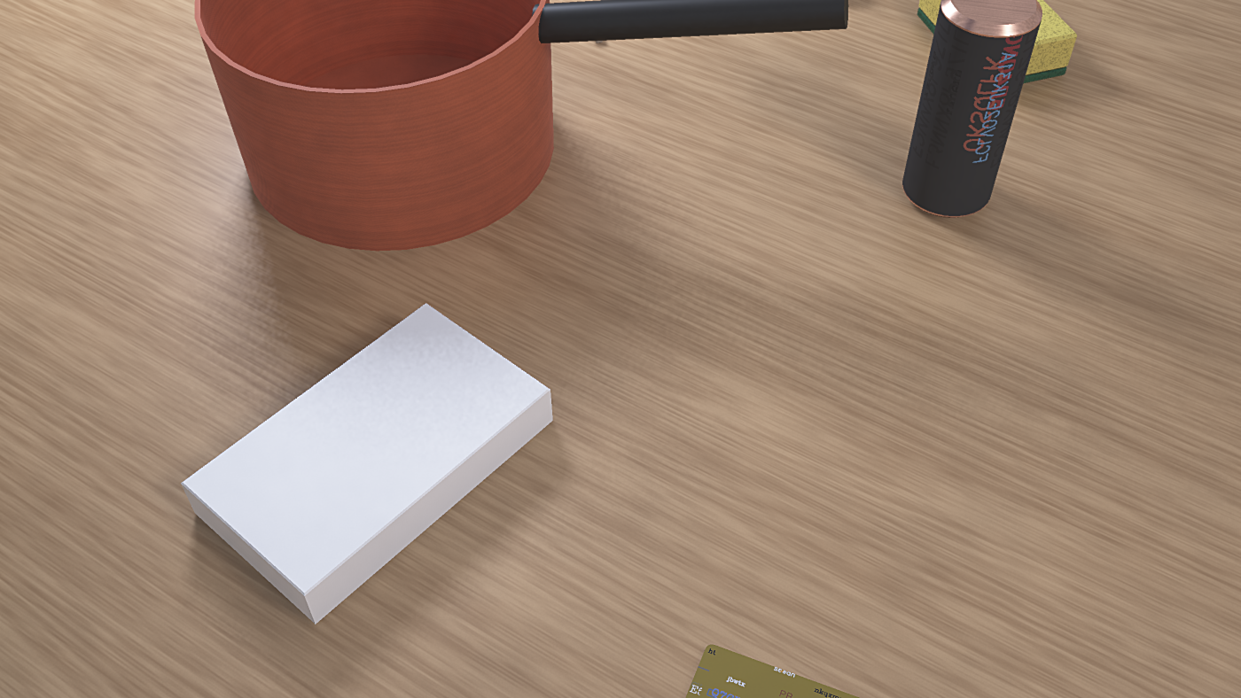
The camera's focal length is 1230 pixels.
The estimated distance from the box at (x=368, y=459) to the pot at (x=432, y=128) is 7 inches.
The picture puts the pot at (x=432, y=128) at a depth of 26 inches.
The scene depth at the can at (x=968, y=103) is 26 inches.
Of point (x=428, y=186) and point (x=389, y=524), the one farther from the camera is point (x=428, y=186).
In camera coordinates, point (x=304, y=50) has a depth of 32 inches.
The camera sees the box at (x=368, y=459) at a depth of 23 inches.
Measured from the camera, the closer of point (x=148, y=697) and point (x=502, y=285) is point (x=148, y=697).
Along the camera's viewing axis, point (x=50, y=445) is 25 inches out.
